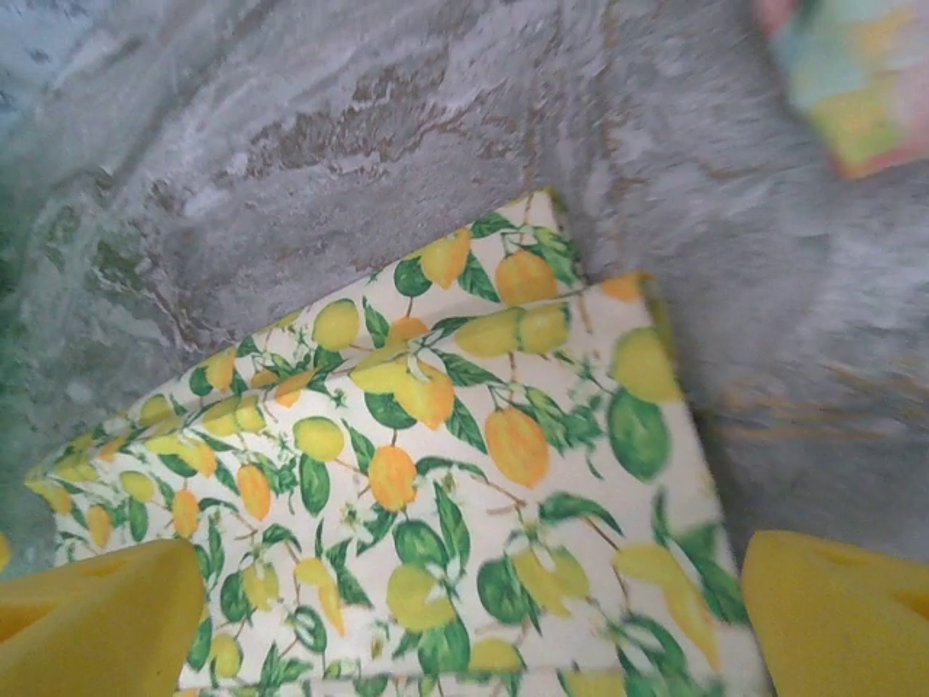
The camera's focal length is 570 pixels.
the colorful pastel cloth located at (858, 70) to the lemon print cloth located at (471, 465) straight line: 13.6 centimetres
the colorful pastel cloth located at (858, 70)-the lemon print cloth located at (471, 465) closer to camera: the colorful pastel cloth
